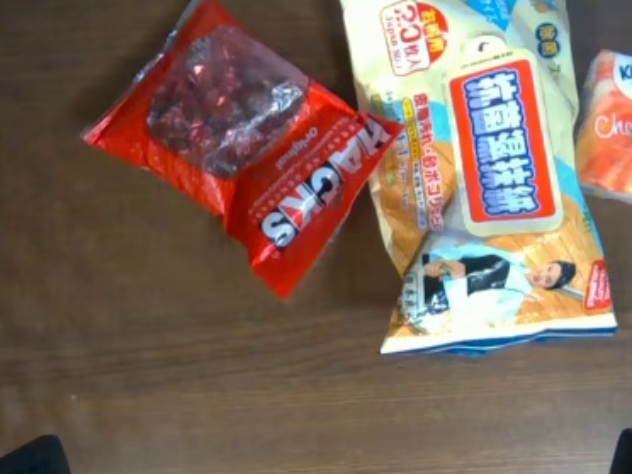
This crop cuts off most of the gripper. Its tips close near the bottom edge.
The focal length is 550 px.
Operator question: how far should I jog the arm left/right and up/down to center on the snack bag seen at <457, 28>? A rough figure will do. About 0.06 m to the right and 0.06 m up.
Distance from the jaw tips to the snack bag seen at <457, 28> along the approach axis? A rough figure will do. Looks like 0.25 m.
